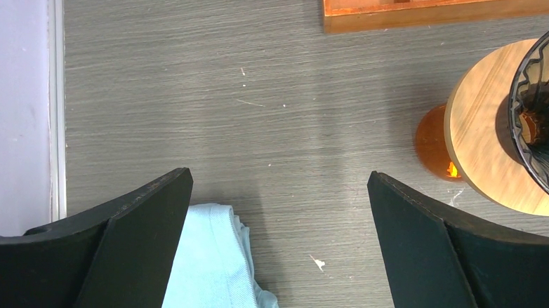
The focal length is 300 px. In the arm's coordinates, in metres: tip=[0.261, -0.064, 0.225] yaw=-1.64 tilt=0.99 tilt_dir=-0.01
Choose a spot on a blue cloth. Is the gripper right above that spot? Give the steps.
Blue cloth: pixel (206, 252)
Spot straight below the gripper: (298, 177)
Offset right in the image ≈ -0.091 m
Offset up in the image ≈ -0.075 m
Image right, in the arm's axes = (cos(yaw), sin(yaw)) = (cos(-1.64), sin(-1.64)) = (-0.069, -0.998)
Image up, in the arm's axes = (-sin(yaw), cos(yaw)) = (0.998, -0.069)
Move = offset right * image right + offset up * image up = -0.091 * (-0.069, -0.998) + (-0.075) * (0.998, -0.069) = (-0.069, 0.096) m
Target = tip + move = (0.261, -0.064) + (-0.069, 0.096) = (0.192, 0.032) m
Distance to move = sqrt((-0.069)^2 + 0.096^2) = 0.118 m
Lined up (within 0.02 m)? 0.118 >= 0.02, so no
